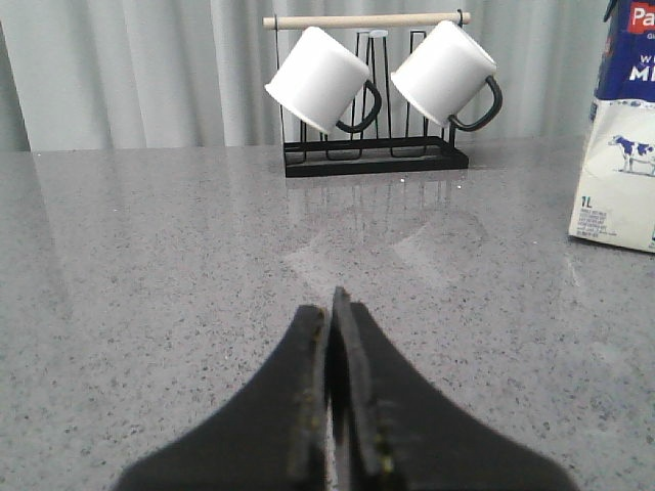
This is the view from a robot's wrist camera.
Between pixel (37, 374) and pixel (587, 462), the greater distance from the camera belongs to pixel (37, 374).
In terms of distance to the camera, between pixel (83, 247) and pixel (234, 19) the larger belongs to pixel (234, 19).
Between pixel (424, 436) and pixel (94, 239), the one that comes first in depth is pixel (424, 436).
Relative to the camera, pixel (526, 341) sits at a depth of 288 millimetres.
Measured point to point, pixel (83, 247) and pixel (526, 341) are 357 millimetres apart.
